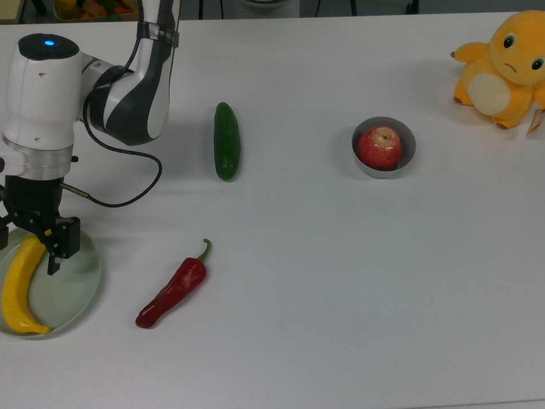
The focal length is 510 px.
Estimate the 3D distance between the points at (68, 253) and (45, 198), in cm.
9.3
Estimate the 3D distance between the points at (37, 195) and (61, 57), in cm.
19.9
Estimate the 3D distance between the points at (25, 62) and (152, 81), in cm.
15.6
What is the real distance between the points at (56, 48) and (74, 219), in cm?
24.9
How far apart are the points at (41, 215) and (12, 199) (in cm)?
4.7
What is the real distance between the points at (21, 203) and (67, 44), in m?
0.229
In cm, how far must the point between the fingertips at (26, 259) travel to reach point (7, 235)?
4.8
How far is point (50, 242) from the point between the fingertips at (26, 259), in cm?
7.6
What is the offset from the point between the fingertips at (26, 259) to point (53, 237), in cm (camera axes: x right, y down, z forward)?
5.8, -3.7, -3.4
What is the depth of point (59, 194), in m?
0.730
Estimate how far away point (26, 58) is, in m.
0.608
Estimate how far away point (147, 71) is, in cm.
70.0
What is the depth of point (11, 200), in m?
0.700
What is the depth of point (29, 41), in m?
0.619
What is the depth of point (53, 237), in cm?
75.4
